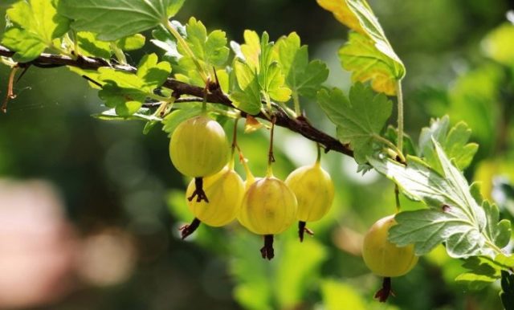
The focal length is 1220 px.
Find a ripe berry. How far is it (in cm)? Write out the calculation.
Pixel: (199, 150)
Edge pixels: (198, 201), (200, 115)
Apparent size = sqrt((200 - 198)^2 + (201 - 115)^2) = 86 px
Real size: about 2.4 cm
Distance from the camera = focal length * real size / apparent size = 1220 * 2.4 / 86 = 34.0 cm
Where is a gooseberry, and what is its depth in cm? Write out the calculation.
Pixel: (386, 254)
Edge pixels: (378, 220), (389, 293)
Apparent size = sqrt((389 - 378)^2 + (293 - 220)^2) = 74 px
Real size: about 2.1 cm
Distance from the camera = focal length * real size / apparent size = 1220 * 2.1 / 74 = 34.6 cm
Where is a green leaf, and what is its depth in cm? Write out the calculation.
Pixel: (442, 211)
Edge pixels: (369, 158), (497, 253)
Apparent size = sqrt((497 - 369)^2 + (253 - 158)^2) = 159 px
Real size: about 4.4 cm
Distance from the camera = focal length * real size / apparent size = 1220 * 4.4 / 159 = 33.8 cm
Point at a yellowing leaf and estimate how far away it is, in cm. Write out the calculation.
Pixel: (369, 63)
Edge pixels: (347, 42), (395, 91)
Apparent size = sqrt((395 - 347)^2 + (91 - 42)^2) = 69 px
Real size: about 2.1 cm
Distance from the camera = focal length * real size / apparent size = 1220 * 2.1 / 69 = 37.1 cm
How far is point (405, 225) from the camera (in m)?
0.34
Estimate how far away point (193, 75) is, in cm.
35.5
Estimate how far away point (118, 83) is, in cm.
34.5
